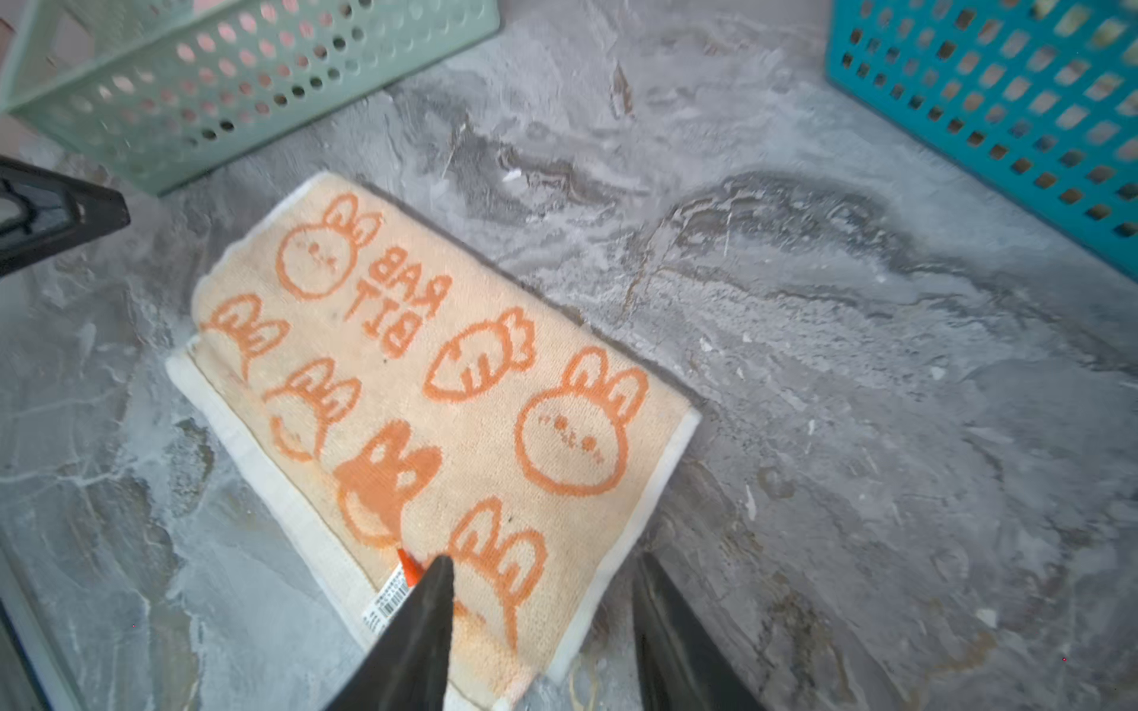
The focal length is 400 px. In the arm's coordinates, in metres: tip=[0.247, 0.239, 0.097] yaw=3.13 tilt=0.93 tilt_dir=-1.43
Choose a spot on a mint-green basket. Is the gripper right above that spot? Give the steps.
Mint-green basket: at (191, 87)
Going straight down, the gripper lands at: (568, 567)
Gap right in the picture ≈ -0.240 m
Gap up in the picture ≈ 0.272 m
Picture right, in the arm's axes = (cos(yaw), sin(yaw)) = (cos(3.13), sin(3.13)) = (-1.000, 0.012)
Picture up, in the arm's axes = (-sin(yaw), cos(yaw)) = (-0.012, -1.000)
Move = gap right × picture right + gap up × picture up = -0.240 × (-1.000, 0.012) + 0.272 × (-0.012, -1.000) = (0.237, -0.275) m
Goal = tip + move = (0.247, 0.239) + (0.237, -0.275) = (0.484, -0.036) m
Distance to move = √(0.237² + (-0.275)²) = 0.363 m
Lined up (within 0.02 m)? 0.363 ≥ 0.02, so no
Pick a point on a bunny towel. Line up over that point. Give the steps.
Bunny towel: at (424, 420)
Going straight down, the gripper lands at: (568, 567)
Gap right in the picture ≈ -0.068 m
Gap up in the picture ≈ 0.058 m
Picture right, in the arm's axes = (cos(yaw), sin(yaw)) = (cos(3.13), sin(3.13)) = (-1.000, 0.012)
Picture up, in the arm's axes = (-sin(yaw), cos(yaw)) = (-0.012, -1.000)
Move = gap right × picture right + gap up × picture up = -0.068 × (-1.000, 0.012) + 0.058 × (-0.012, -1.000) = (0.067, -0.059) m
Goal = tip + move = (0.247, 0.239) + (0.067, -0.059) = (0.314, 0.180) m
Distance to move = √(0.067² + (-0.059)²) = 0.089 m
Lined up to begin with (within 0.02 m)? 0.089 ≥ 0.02, so no
